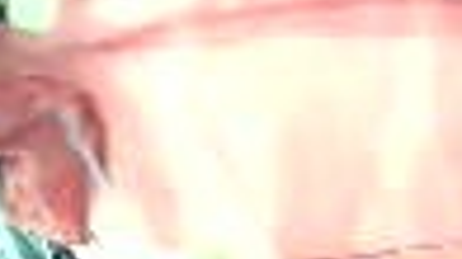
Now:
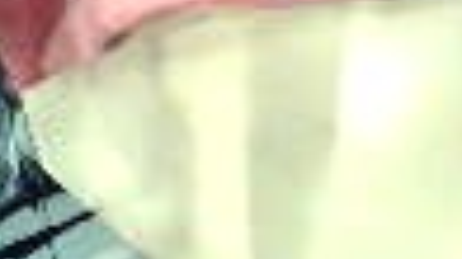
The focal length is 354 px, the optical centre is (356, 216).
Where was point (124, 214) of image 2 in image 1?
out of view
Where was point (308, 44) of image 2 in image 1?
out of view
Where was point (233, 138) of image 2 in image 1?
out of view
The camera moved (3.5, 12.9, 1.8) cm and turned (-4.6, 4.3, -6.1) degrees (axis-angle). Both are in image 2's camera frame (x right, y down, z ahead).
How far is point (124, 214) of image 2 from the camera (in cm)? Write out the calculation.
Match in image 1: out of view, so can't triangulate
Depth ≈ 43.5 cm
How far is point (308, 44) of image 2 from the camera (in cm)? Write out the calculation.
Match in image 1: out of view, so can't triangulate
Depth ≈ 19.5 cm
